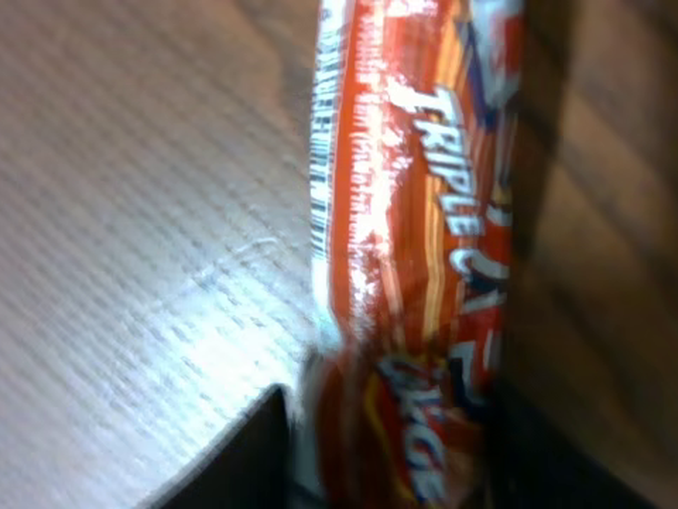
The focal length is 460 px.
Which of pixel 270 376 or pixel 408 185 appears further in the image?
pixel 270 376

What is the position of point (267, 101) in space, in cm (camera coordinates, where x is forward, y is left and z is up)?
(9.5, 1.4, 3.2)

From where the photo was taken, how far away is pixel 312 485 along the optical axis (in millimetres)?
77

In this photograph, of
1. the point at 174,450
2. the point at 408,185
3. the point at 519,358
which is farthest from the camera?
the point at 174,450

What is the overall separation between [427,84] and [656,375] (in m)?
0.07

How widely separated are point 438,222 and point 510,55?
0.096 feet

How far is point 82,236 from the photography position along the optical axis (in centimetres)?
11.0

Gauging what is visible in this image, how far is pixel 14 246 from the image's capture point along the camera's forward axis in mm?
114

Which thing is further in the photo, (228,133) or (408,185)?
(228,133)

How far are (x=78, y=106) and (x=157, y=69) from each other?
0.068 feet

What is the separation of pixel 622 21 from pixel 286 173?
0.07 m

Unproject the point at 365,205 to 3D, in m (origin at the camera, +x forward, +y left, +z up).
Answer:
(0.072, -0.004, 0.008)

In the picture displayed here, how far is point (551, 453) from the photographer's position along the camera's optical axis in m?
0.06

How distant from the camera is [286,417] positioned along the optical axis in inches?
3.13

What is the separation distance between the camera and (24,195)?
111mm

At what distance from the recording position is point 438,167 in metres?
0.07

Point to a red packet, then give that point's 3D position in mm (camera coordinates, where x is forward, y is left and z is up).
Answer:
(411, 212), at (70, -11, 6)

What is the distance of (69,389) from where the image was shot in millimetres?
117
